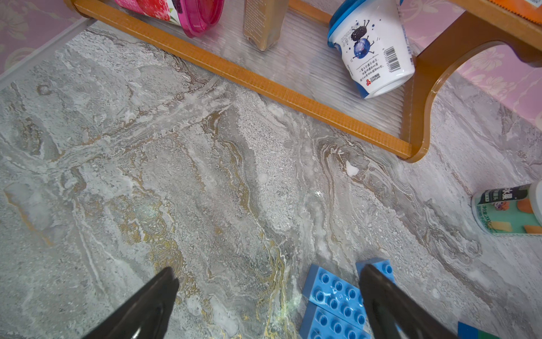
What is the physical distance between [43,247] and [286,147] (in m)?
0.26

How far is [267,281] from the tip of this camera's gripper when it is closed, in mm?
123

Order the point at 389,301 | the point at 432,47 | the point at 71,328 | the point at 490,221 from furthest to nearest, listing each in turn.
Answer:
the point at 432,47, the point at 490,221, the point at 71,328, the point at 389,301

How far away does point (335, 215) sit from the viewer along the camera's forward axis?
238mm

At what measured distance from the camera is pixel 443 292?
24.3 cm

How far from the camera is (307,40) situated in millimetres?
309

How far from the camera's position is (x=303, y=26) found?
315 millimetres

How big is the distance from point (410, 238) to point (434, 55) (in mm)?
259

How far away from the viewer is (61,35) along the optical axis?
0.739 feet

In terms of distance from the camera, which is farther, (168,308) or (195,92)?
(195,92)

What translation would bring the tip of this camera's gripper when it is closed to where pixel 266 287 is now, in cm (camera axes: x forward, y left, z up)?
(10.4, 0.3, -6.8)

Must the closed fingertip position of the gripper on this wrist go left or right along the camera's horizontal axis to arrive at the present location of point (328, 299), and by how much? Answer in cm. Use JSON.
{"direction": "right", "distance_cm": 5.9}

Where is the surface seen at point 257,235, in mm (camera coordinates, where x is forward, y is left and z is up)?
(212, 12, -71)

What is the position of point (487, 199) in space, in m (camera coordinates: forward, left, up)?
(0.277, -0.320, -0.044)

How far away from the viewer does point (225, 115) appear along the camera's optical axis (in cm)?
24.3

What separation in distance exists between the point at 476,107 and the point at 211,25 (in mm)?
491

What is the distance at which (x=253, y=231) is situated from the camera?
212 millimetres

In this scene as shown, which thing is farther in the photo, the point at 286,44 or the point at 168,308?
the point at 286,44

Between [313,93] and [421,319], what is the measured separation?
263 millimetres

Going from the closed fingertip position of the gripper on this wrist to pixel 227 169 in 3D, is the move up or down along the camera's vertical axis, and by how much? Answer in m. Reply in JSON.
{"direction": "up", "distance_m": 0.047}

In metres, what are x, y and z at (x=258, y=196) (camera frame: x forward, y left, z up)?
(0.224, 0.013, -0.032)

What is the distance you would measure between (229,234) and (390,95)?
31.1cm

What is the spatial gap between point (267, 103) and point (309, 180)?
11.4cm

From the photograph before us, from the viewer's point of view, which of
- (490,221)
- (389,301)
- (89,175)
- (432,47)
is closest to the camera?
(389,301)

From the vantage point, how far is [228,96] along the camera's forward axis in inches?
9.91

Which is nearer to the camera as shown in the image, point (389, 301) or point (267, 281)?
point (389, 301)

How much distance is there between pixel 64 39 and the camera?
224 millimetres
